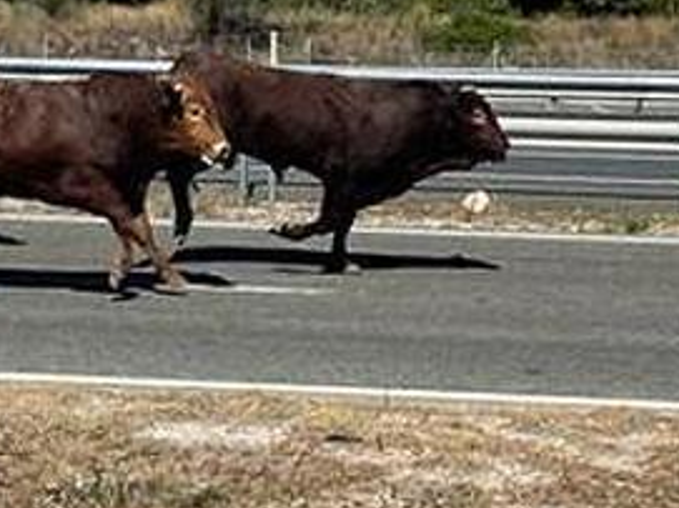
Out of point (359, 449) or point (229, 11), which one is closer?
point (359, 449)

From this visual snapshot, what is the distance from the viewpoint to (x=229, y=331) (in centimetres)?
1160

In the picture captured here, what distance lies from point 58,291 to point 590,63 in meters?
32.1

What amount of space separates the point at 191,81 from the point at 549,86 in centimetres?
726

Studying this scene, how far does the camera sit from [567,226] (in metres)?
17.7

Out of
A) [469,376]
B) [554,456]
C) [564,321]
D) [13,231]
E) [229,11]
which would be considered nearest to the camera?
[554,456]

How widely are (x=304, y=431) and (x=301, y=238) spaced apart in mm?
5788

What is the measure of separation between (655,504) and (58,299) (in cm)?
597

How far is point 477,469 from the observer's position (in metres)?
7.75

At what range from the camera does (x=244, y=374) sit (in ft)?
33.9

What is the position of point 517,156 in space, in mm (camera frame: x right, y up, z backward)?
(1707, 937, -21210)

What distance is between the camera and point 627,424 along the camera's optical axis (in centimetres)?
892

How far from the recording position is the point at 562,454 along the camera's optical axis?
26.5 feet

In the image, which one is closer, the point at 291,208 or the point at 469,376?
the point at 469,376

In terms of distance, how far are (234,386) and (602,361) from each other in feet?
6.92

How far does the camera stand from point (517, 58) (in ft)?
138

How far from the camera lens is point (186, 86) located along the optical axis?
12625 mm

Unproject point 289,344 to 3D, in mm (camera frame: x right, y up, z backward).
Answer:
(-254, -455, -11273)

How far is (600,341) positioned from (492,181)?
23.7ft

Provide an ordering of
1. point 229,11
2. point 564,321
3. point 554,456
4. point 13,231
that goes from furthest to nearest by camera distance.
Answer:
point 229,11
point 13,231
point 564,321
point 554,456

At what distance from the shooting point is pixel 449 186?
1878 centimetres

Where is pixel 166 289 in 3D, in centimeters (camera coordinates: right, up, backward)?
(-101, -20, -1298)
